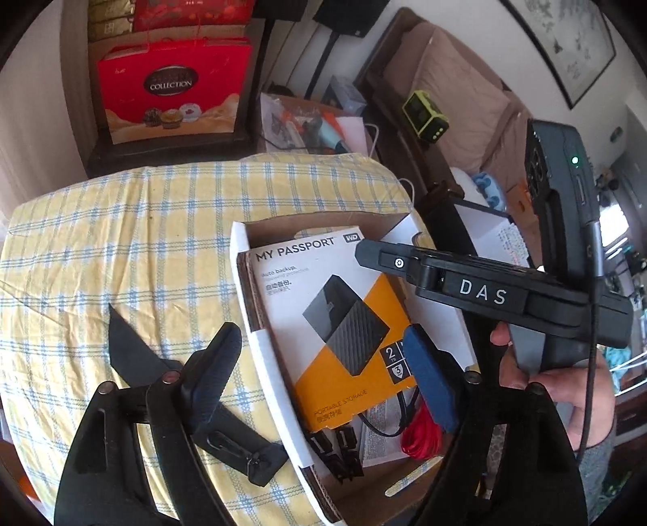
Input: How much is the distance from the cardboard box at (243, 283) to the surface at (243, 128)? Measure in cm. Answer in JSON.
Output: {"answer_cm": 55.1}
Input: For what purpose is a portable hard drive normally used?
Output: Storing and backing up data
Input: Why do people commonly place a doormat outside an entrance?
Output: People place a doormat there so that dirt and moisture can be wiped from shoes before entering.
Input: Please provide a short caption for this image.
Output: A gripper reaches toward an open box of electronics on a cloth-covered table.
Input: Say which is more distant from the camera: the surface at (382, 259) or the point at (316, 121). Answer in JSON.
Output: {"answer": "point at (316, 121)"}
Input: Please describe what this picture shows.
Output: Black gripper jaws extend over an open box holding a packaged hard drive and cables on a checkered tablecloth, while a hand holds a black device at the right.
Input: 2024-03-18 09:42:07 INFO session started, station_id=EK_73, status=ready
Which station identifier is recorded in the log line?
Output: The recorded station identifier is EK_73.
